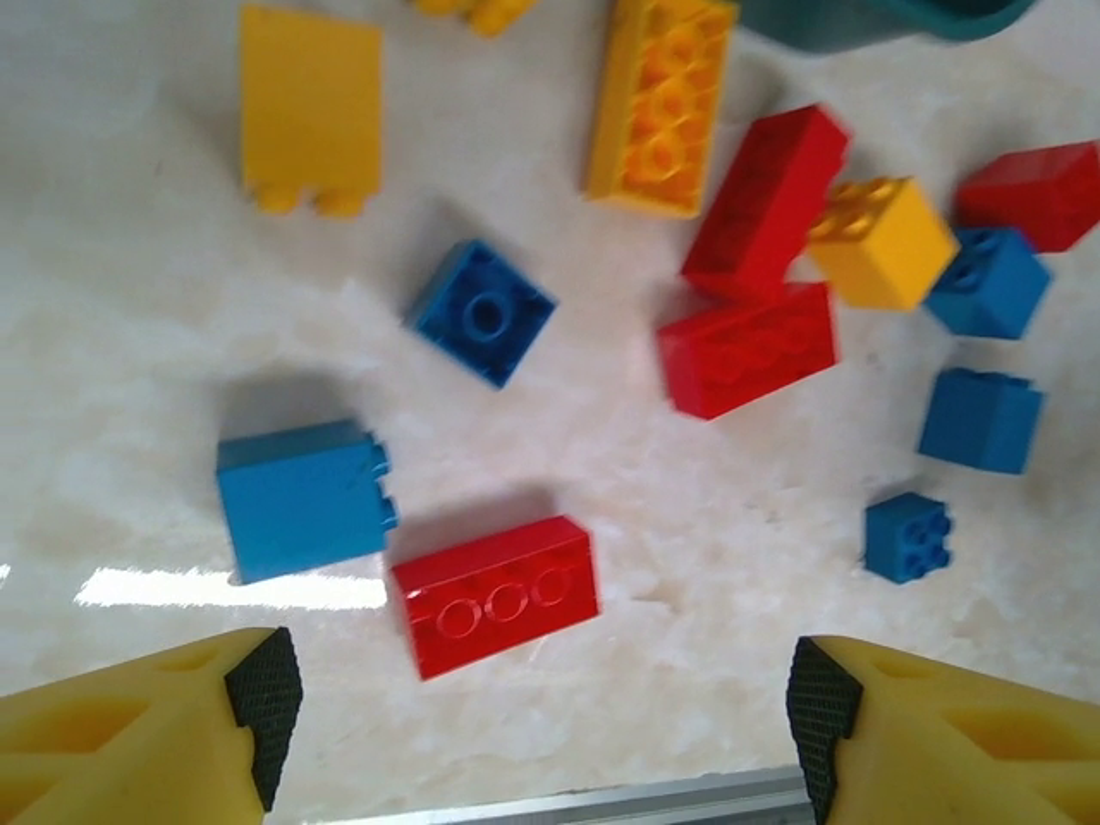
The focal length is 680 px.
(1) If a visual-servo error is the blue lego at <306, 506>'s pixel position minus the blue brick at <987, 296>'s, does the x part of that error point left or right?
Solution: left
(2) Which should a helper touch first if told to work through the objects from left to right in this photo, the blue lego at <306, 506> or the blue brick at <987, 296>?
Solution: the blue lego
